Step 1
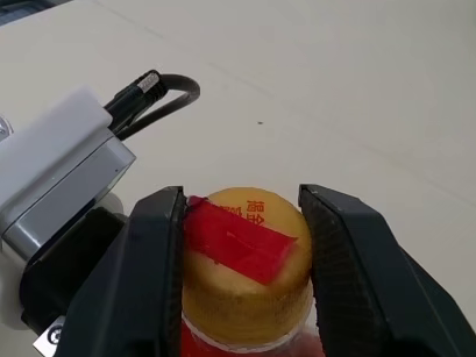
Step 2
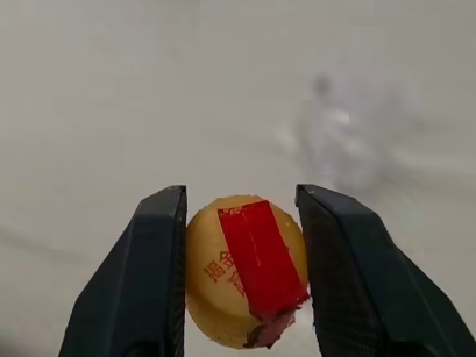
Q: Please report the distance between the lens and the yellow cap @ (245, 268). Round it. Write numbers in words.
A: eight centimetres
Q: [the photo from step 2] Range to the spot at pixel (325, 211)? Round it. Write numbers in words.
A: eight centimetres
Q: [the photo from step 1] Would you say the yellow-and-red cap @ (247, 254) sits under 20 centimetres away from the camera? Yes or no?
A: yes
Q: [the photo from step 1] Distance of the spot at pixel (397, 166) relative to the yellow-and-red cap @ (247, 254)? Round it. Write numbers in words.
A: thirty centimetres
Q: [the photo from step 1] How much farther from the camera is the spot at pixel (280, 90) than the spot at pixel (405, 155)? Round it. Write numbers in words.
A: seven centimetres
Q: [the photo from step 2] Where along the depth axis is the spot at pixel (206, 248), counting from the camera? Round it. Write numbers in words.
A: nine centimetres
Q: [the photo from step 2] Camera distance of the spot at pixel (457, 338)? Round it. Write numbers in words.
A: six centimetres
